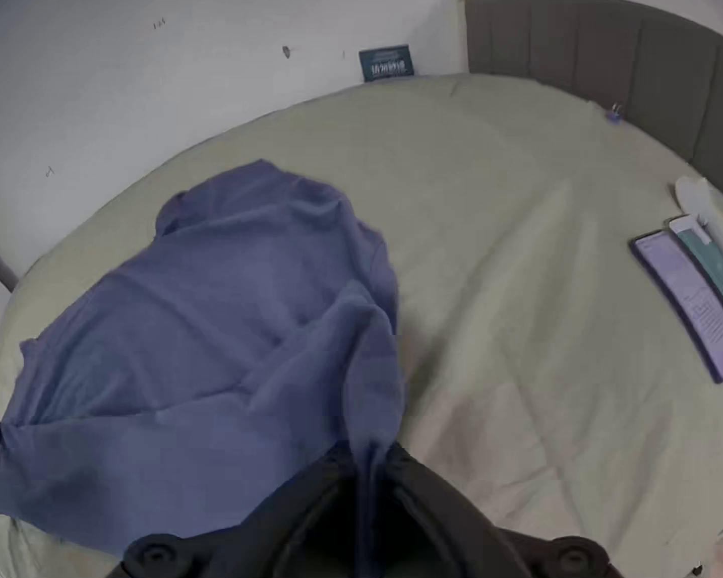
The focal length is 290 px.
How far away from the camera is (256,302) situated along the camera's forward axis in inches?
8.16

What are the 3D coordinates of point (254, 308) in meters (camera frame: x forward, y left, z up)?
(0.204, 0.080, -0.013)

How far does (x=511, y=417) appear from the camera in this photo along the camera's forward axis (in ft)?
0.459

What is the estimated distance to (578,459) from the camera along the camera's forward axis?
0.371ft

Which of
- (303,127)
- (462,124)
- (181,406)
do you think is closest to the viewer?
(181,406)

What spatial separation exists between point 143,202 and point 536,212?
2.416ft

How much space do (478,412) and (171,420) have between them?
0.211 m

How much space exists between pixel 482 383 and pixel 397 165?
0.895 ft

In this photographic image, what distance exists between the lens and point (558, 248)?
20.8 centimetres

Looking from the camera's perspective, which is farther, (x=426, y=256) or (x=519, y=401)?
(x=426, y=256)

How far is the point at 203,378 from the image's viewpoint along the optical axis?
0.598 ft

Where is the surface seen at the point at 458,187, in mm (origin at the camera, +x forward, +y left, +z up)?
(280, -100, 109)

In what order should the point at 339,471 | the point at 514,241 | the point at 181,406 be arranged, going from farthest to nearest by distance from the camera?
the point at 514,241
the point at 181,406
the point at 339,471

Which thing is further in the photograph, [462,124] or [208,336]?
[462,124]

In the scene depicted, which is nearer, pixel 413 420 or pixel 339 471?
pixel 339 471

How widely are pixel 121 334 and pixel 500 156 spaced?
460 millimetres

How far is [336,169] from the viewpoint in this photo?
1.160 ft

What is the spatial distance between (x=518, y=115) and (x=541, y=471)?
51.5 cm

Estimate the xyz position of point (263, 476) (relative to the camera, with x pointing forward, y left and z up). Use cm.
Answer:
(14.1, 6.0, -11.1)

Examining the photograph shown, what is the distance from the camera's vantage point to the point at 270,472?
14.2cm

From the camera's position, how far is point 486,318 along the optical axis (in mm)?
183

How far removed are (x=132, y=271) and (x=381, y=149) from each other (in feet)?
1.131

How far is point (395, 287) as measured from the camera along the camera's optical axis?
20.8 centimetres
